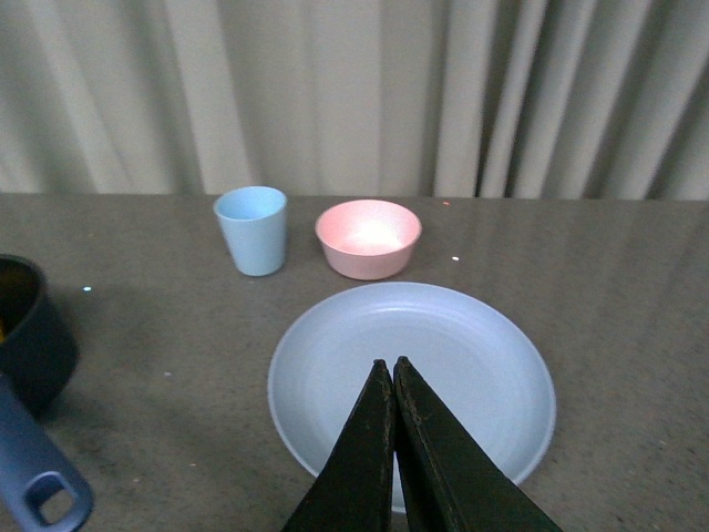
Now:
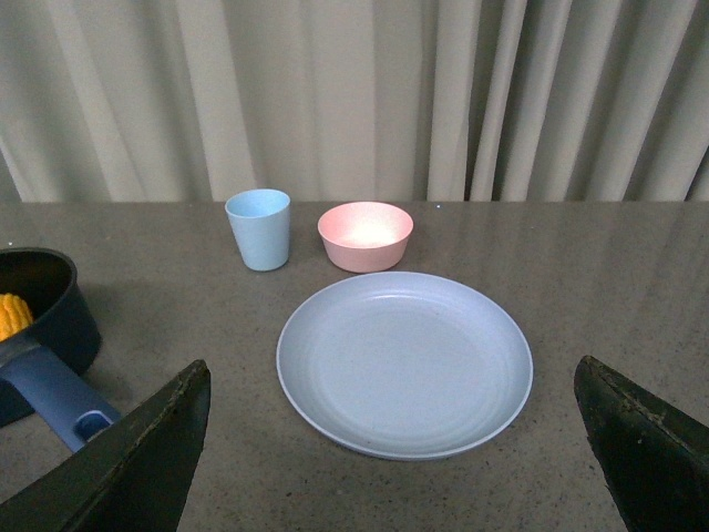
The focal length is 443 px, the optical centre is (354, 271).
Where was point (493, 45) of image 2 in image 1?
[511, 29]
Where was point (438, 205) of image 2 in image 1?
[446, 202]
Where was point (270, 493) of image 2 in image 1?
out of view
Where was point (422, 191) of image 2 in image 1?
[429, 183]
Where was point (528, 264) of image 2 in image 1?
[544, 271]
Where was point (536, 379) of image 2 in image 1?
[557, 410]
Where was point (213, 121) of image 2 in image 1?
[204, 109]
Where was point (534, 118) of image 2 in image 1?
[553, 110]
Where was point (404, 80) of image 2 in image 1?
[413, 66]
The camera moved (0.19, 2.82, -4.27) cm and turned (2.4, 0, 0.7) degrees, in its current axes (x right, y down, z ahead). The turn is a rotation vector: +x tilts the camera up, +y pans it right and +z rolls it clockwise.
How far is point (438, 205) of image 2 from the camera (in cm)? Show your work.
Match in image 1: (446, 202)
Lens distortion: small
Without the rotation = (446, 202) rotated by (-2.4, 0, -0.7) degrees = (445, 220)
Disparity in y = 220 − 205 = 15 px
Pixels from centre = 220 − 271 = -51 px
Depth = (focal length × move down − pixels from centre × move ahead) ÷ disparity = (443 × 2.82 − (-51) × (-4.27)) ÷ 15 = (1249.26 − 217.77) ÷ 15 = 1031.49 ÷ 15 = 68.8 cm
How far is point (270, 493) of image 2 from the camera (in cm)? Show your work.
Match in image 1: out of view, so can't triangulate
Depth by eye ≈ 31.0 cm
